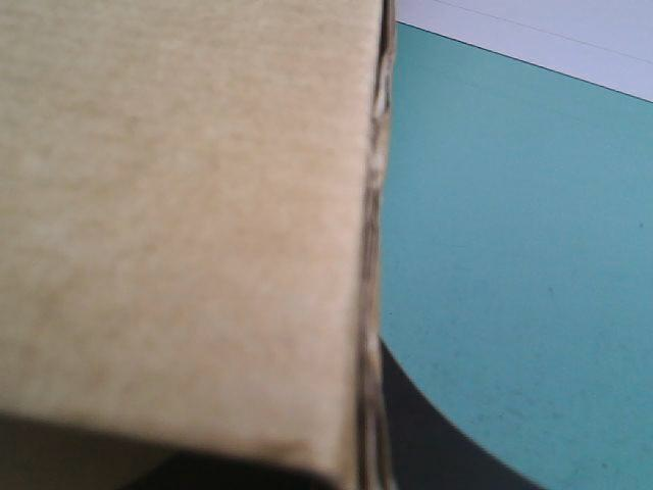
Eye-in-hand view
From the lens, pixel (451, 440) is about 7 cm away.
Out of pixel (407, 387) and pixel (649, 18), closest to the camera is pixel (407, 387).
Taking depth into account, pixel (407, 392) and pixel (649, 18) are 46 cm apart.
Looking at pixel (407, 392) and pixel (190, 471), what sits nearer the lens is pixel (190, 471).
